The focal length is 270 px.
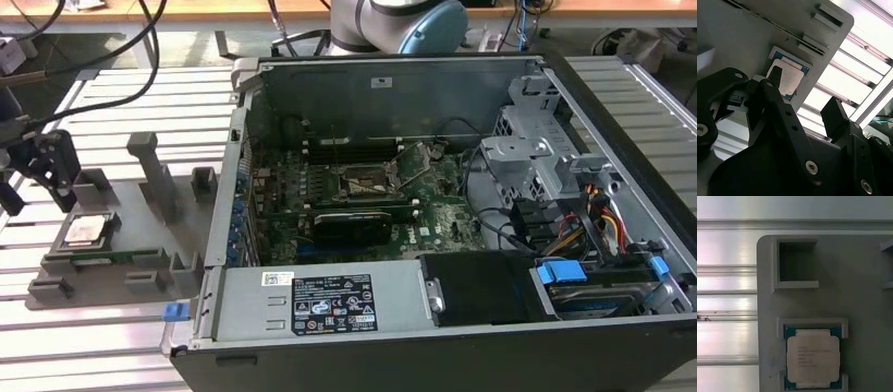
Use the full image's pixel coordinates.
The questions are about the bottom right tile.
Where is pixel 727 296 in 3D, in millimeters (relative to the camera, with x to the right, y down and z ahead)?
(-59, 2, 231)

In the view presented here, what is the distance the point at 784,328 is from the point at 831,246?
0.081m

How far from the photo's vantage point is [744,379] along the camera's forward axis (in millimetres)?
230

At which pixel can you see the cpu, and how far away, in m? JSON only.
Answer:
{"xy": [813, 356], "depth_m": 0.213}

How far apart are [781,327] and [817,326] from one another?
0.030 m

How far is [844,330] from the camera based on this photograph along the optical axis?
0.217 metres

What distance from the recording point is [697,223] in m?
0.232

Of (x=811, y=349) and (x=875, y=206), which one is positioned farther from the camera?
(x=875, y=206)

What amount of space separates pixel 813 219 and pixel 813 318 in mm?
86

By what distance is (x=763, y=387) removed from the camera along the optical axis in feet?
0.736

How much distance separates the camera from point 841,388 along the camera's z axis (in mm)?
217

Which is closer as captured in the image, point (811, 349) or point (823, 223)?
point (811, 349)

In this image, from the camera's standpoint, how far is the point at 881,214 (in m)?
0.239

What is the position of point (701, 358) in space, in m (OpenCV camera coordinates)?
(-0.083, 0.058, 0.230)

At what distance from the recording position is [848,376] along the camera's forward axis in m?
0.229

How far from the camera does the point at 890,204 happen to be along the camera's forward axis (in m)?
0.240

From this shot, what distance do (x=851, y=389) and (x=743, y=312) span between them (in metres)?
0.117
